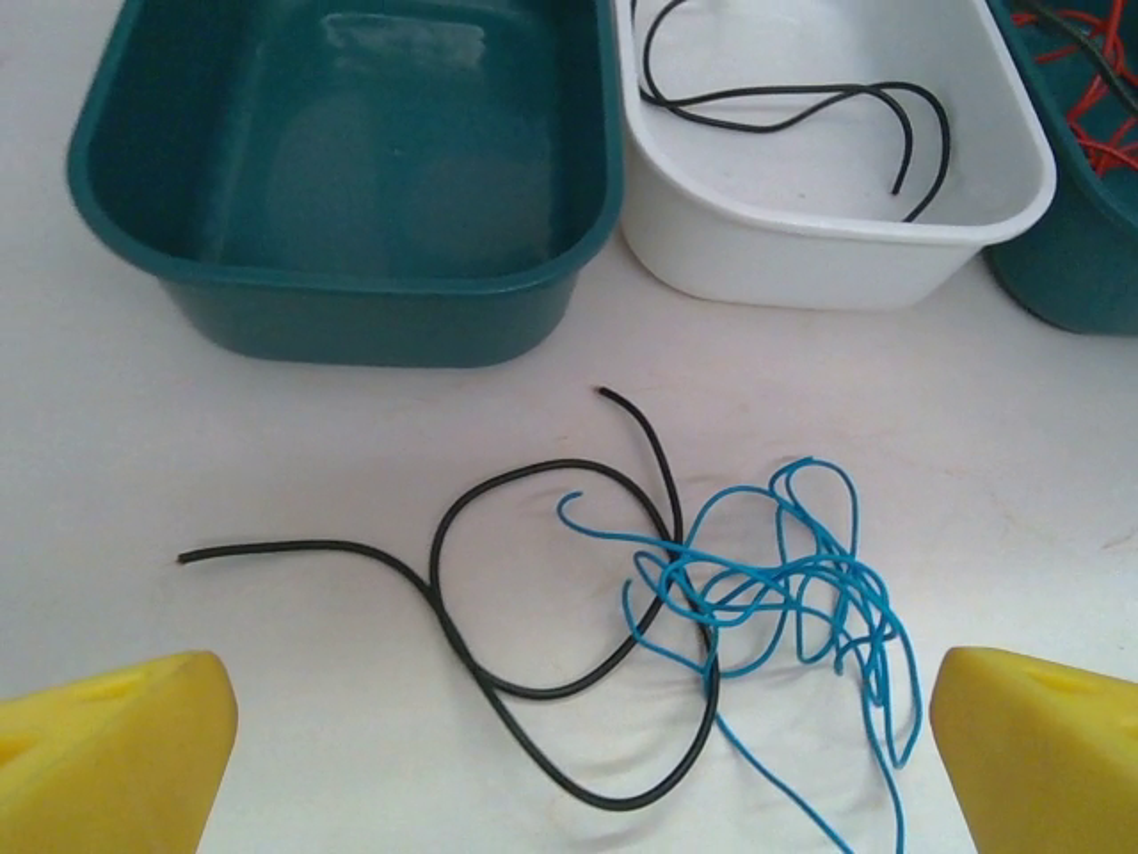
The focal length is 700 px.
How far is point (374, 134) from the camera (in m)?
0.303
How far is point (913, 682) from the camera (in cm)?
22.7
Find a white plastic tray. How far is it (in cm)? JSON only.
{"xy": [785, 217], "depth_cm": 22.6}
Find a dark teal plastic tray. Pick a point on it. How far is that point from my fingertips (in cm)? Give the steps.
Where the fingertips would meet: at (581, 686), depth ≈ 9.4 cm
Dark teal plastic tray: at (358, 182), depth ≈ 29.0 cm
Ahead = object depth - fingertip depth = 29.0 - 9.4 = 19.6 cm
Right of the fingertips ≈ -9.0 cm
Down from the fingertips ≈ -13.6 cm
Total distance = sqrt(ahead^2 + right^2 + down^2) = sqrt(19.6^2 + (-9.0)^2 + (-13.6)^2) = 25.5 cm
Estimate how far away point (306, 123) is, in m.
0.300
